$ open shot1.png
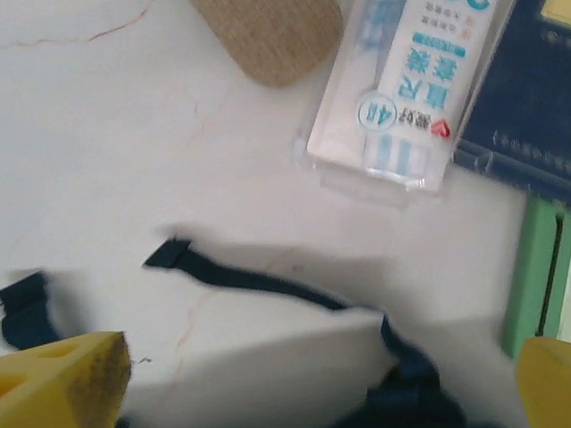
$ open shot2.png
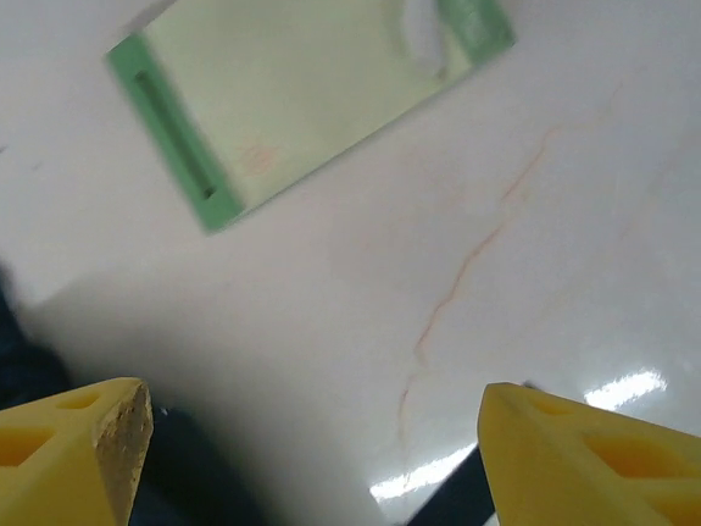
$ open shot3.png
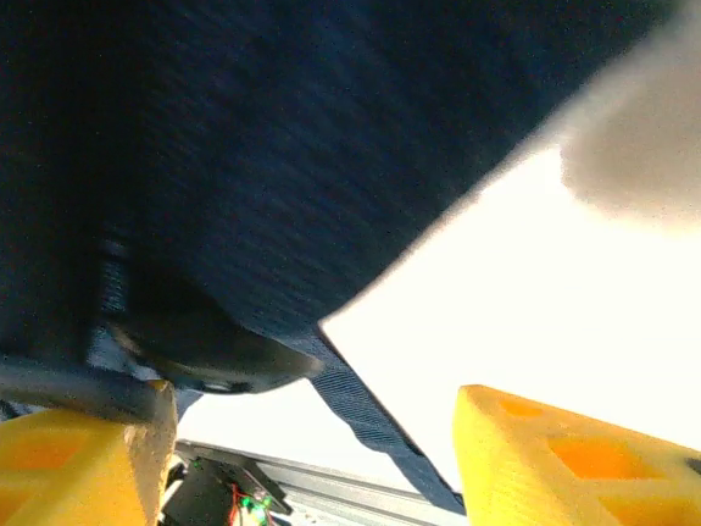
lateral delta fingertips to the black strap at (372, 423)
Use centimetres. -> right 2.8
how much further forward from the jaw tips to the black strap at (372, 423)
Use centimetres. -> 9.0
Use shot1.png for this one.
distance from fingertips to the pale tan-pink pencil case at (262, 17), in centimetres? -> 18.8
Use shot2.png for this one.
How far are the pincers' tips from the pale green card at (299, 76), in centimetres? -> 14.2
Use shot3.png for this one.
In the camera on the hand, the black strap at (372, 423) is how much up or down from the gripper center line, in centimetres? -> down 10.6
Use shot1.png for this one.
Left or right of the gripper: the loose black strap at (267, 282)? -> left
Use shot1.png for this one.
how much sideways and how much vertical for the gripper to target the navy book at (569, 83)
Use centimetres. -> right 12.3, up 3.8
